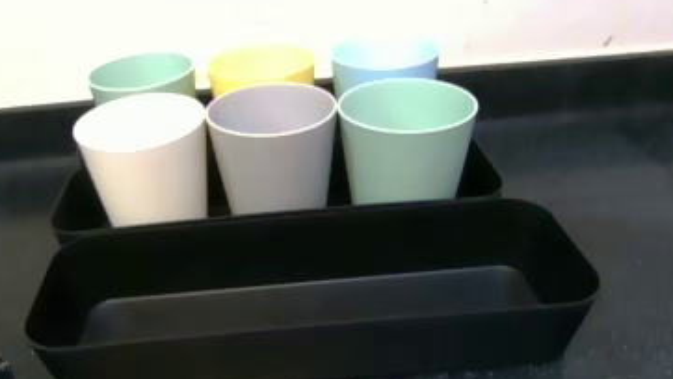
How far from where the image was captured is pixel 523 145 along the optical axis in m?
0.480

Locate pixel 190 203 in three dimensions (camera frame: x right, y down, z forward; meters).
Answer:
(-0.086, 0.008, 0.347)

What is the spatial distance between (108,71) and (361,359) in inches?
10.96

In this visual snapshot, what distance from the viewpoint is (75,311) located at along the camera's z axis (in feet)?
1.036

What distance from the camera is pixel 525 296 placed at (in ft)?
1.094

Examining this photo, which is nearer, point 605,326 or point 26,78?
point 605,326

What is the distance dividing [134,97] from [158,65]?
72 mm

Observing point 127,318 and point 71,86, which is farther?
point 71,86

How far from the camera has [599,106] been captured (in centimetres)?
51.9

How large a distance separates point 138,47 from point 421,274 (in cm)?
28.7

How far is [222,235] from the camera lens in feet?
1.093

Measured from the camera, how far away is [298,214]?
1.098ft

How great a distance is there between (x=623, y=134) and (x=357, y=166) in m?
0.253

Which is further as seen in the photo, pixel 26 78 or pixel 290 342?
pixel 26 78

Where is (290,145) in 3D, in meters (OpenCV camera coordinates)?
(-0.026, -0.024, 0.332)

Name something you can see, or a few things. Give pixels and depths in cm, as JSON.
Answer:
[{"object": "black tray", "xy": [71, 205], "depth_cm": 35.6}]

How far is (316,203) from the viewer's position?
0.361m

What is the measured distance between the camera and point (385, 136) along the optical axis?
0.329 m
